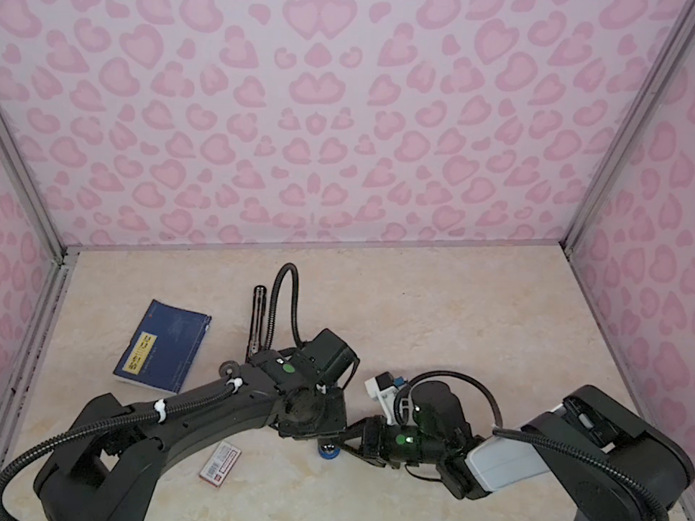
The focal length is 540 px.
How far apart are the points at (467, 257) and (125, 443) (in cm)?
93.5
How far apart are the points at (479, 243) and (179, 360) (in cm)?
73.4
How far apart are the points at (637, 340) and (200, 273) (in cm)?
90.6
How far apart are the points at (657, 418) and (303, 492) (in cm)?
68.8
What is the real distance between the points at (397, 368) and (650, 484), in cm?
55.3
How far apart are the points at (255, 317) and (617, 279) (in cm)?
75.8
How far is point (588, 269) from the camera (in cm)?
122.6
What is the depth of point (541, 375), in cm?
102.7
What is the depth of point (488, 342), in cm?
107.1
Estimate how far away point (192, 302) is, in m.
1.133
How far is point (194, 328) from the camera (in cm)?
107.3
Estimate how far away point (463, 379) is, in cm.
89.7
